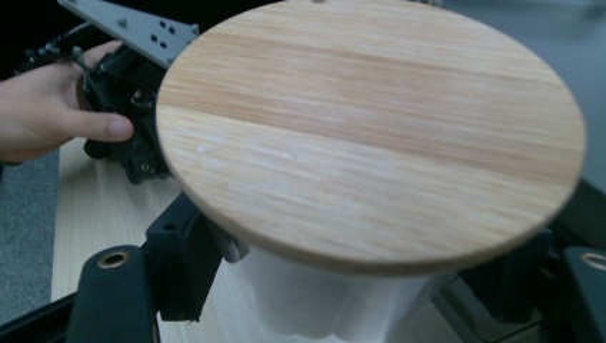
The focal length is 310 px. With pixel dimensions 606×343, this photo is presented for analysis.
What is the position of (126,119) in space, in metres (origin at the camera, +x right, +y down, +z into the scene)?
(-0.125, -0.037, 0.219)

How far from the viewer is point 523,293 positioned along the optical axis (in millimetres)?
70

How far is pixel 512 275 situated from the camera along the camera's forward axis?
68mm

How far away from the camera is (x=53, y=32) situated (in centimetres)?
31.3

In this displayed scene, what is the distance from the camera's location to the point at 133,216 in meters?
0.263

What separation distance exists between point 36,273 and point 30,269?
0.083 ft

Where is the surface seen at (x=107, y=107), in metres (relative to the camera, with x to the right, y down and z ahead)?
(-0.140, -0.046, 0.222)

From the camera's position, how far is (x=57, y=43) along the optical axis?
0.224m

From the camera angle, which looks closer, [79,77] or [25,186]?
[79,77]

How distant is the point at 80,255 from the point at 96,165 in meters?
0.092

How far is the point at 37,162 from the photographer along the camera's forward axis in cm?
111.8

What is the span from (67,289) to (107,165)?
0.380 feet

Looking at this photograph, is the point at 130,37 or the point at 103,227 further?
the point at 103,227

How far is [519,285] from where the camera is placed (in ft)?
0.227

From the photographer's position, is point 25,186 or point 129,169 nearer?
point 129,169

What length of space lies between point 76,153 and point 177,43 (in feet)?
0.579

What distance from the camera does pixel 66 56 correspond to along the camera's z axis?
228 mm
